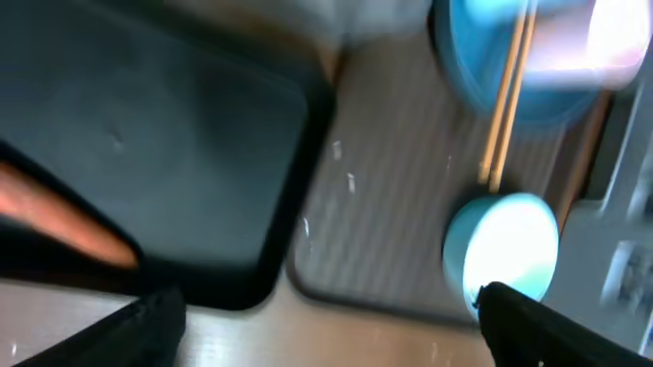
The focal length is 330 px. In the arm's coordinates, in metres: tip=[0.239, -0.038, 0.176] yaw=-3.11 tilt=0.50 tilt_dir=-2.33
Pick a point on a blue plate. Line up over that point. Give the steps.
Blue plate: at (472, 44)
Where the gripper would land: (243, 201)
Offset right in the picture ≈ 0.218 m
Offset up in the picture ≈ 0.145 m
Picture right, in the arm's axes = (cos(yaw), sin(yaw)) = (cos(-3.11), sin(-3.11)) = (-1.000, -0.032)
Picture up, in the arm's axes = (-sin(yaw), cos(yaw)) = (0.032, -1.000)
Move = offset right * picture right + offset up * picture up = 0.218 * (-1.000, -0.032) + 0.145 * (0.032, -1.000) = (-0.213, -0.152) m
New position = tip + move = (0.239, -0.038) + (-0.213, -0.152) = (0.026, -0.190) m
Length of the move = sqrt((-0.213)^2 + (-0.152)^2) = 0.262 m
Lined up before the move (within 0.02 m)? 0.262 >= 0.02, so no
